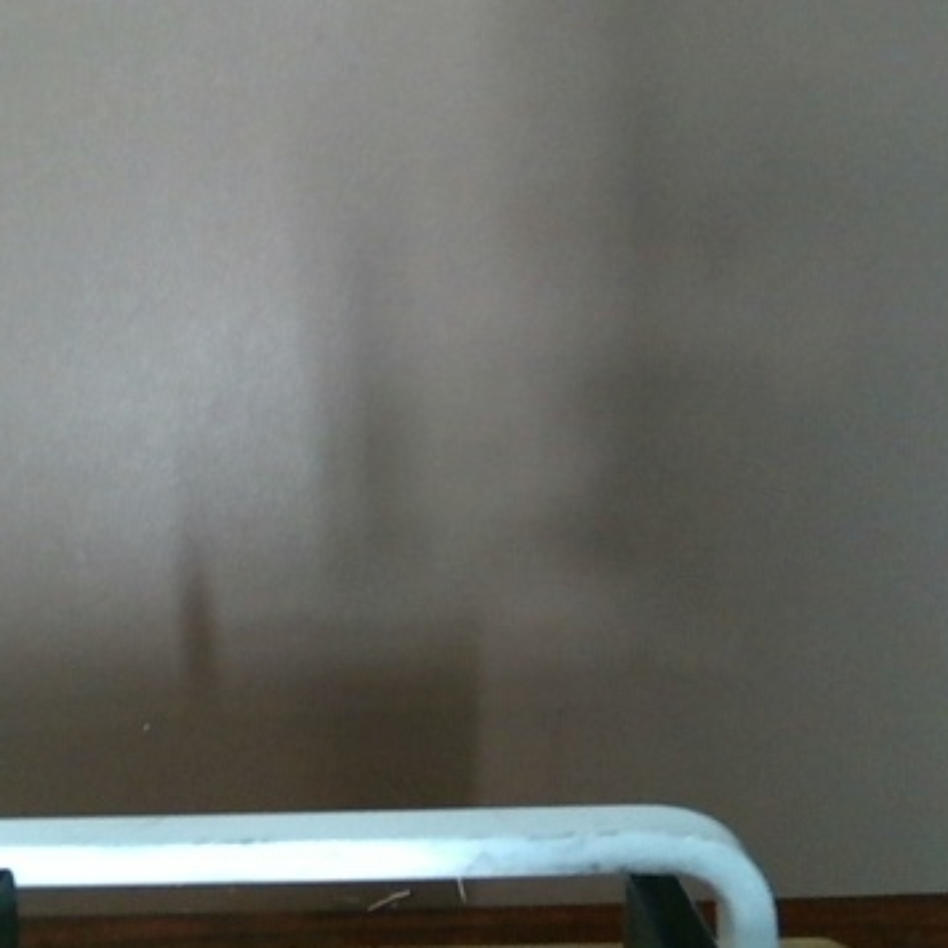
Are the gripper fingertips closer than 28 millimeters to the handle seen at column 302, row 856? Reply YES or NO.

YES

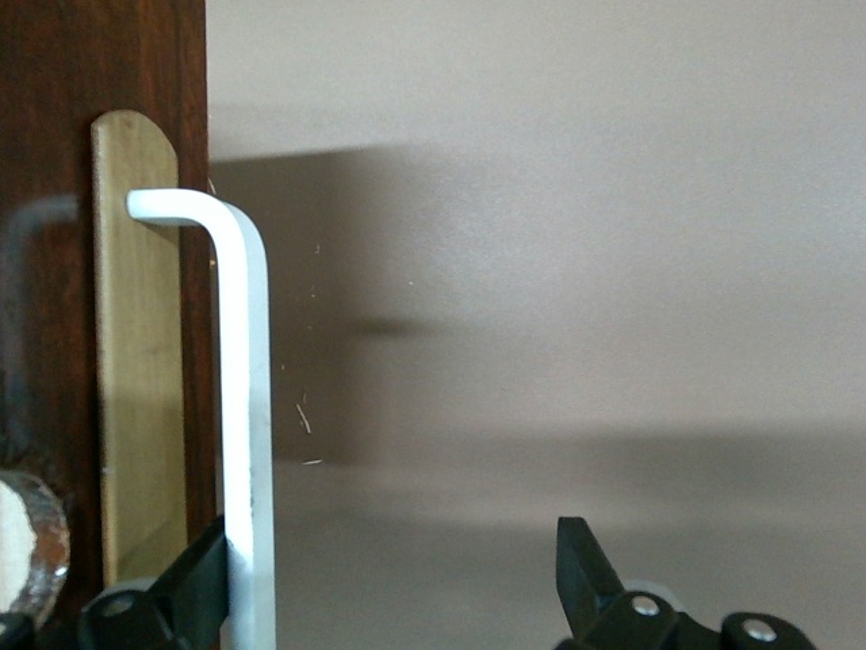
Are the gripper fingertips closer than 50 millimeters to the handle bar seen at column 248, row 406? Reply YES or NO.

NO

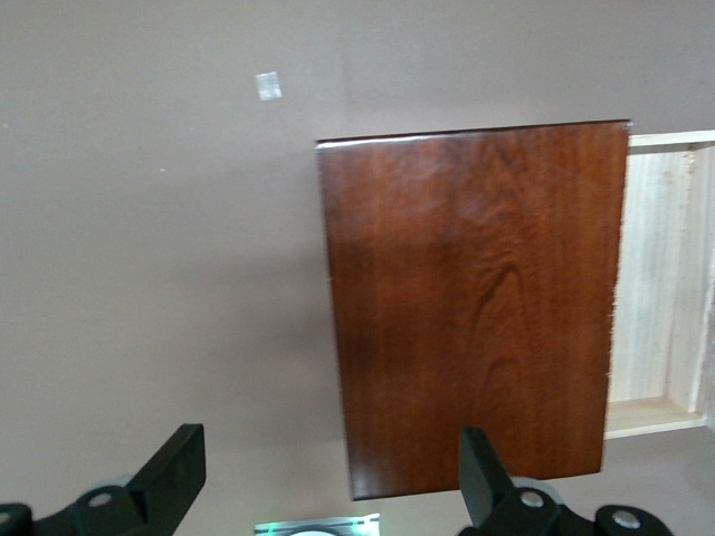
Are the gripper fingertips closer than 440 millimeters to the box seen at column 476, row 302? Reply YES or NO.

YES

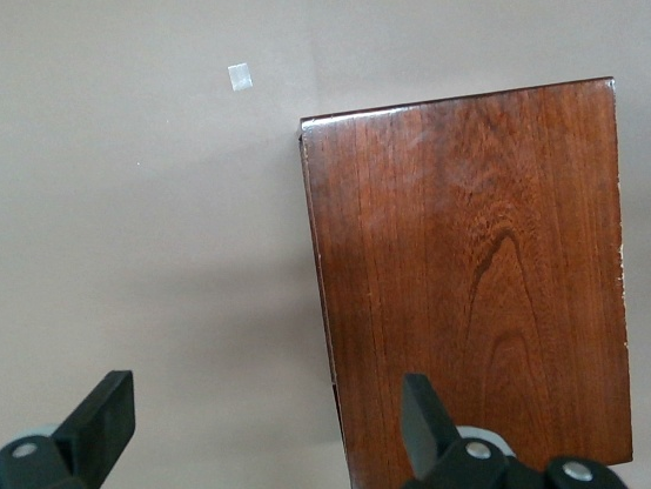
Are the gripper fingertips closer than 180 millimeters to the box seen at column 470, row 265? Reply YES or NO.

NO

